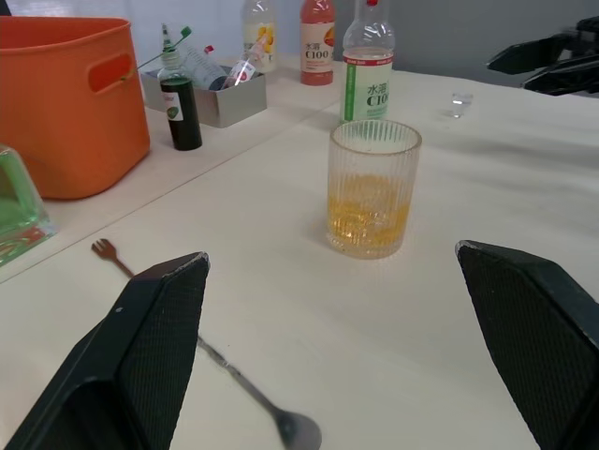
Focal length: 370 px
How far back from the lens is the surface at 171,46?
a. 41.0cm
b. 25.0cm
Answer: a
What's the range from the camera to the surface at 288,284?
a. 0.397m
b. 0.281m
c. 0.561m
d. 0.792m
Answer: b
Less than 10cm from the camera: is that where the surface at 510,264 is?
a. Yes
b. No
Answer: a
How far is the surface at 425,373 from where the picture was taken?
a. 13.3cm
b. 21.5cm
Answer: b
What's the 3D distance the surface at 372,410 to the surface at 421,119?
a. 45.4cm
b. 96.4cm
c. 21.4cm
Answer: a
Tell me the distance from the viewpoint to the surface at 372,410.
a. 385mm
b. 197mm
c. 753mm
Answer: b
